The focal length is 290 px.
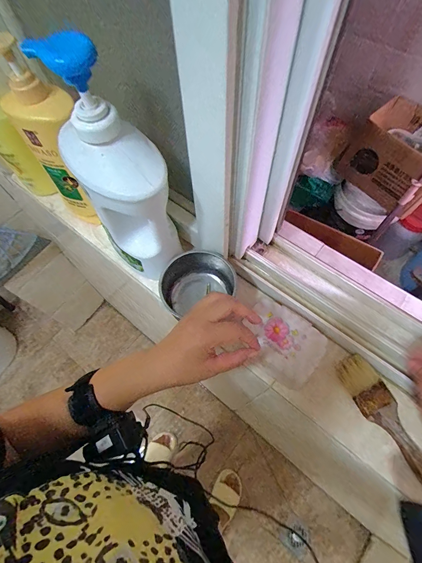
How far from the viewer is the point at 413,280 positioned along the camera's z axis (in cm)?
121.1

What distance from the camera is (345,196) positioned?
120.8cm

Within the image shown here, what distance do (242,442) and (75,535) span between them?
103.4 cm

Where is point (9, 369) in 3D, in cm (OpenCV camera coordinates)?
(-106.9, 46.8, 153.3)

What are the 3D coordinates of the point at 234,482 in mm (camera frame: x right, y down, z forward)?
(88, 743, 1070)

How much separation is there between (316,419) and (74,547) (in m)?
0.284

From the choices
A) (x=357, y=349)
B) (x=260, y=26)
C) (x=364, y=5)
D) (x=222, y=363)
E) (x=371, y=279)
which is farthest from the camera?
(x=364, y=5)

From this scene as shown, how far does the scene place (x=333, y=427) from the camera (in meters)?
0.362

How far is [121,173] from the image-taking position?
30.6cm

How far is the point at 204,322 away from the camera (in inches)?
11.59

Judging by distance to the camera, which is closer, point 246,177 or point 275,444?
point 246,177

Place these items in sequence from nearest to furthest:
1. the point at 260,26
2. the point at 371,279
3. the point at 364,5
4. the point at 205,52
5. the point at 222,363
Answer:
the point at 260,26
the point at 205,52
the point at 222,363
the point at 371,279
the point at 364,5

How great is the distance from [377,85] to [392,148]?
0.755 feet

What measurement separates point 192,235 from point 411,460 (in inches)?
15.41

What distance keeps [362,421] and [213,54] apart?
0.436 m

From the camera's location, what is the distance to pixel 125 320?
1548mm

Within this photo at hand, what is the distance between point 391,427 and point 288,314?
0.593 feet

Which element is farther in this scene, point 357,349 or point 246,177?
point 357,349

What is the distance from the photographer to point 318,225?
708mm

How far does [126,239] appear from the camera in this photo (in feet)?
1.295

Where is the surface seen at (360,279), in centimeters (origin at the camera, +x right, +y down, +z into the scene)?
(23.2, -0.3, 45.0)

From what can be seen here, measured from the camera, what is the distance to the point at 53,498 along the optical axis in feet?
0.766
